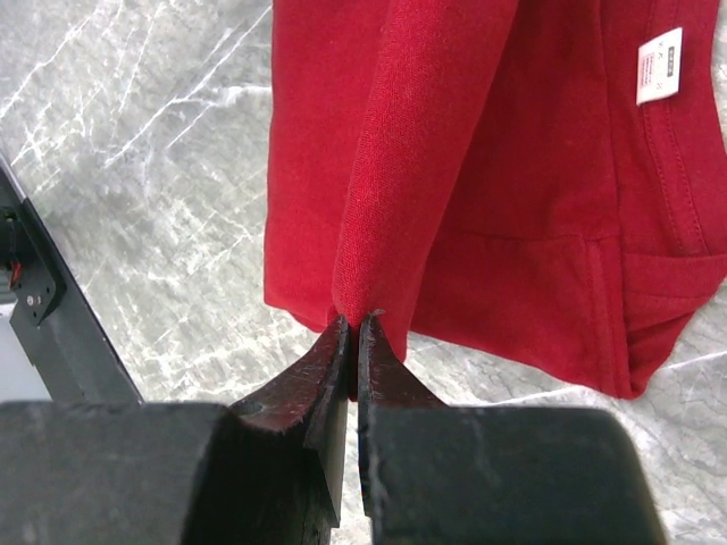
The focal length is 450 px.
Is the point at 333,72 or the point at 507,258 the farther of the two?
the point at 333,72

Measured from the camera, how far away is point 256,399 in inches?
3.18

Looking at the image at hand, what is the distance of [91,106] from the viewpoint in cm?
41.0

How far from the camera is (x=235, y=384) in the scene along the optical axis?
34.4cm

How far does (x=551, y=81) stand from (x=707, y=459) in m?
0.191

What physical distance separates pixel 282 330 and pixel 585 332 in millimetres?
199

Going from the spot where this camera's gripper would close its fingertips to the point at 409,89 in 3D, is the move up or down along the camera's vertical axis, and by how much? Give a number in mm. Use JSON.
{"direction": "up", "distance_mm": 74}

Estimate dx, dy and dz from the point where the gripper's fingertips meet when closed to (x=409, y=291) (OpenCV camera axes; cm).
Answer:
(1.8, -1.1, 0.3)

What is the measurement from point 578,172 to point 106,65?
15.98 inches

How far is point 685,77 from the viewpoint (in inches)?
7.56

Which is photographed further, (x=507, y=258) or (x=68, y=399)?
(x=68, y=399)

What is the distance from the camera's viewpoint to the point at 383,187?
13.7 cm

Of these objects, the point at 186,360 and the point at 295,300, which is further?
the point at 186,360

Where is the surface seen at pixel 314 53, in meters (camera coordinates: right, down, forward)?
(-0.033, -0.122, 0.250)

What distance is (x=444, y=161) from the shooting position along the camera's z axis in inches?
5.93

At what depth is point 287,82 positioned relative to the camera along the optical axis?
10.16 inches

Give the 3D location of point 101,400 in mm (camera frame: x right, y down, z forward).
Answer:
(-262, 126, 428)

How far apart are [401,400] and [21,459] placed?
2.29 inches

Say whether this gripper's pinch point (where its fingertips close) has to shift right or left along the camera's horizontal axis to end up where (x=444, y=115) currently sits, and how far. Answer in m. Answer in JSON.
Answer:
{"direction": "right", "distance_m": 0.029}

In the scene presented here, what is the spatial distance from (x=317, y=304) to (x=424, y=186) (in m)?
0.137

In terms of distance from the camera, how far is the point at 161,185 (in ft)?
1.212

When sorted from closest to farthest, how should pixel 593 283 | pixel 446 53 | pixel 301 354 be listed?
pixel 446 53 < pixel 593 283 < pixel 301 354

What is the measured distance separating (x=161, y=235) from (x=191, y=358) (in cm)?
10.6

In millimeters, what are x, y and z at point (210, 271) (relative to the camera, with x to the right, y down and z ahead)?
(-126, 1, 349)

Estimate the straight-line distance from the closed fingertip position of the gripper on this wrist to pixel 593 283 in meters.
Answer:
0.118

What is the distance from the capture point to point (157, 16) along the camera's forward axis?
358 mm

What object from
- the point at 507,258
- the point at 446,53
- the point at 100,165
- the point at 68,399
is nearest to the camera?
the point at 446,53
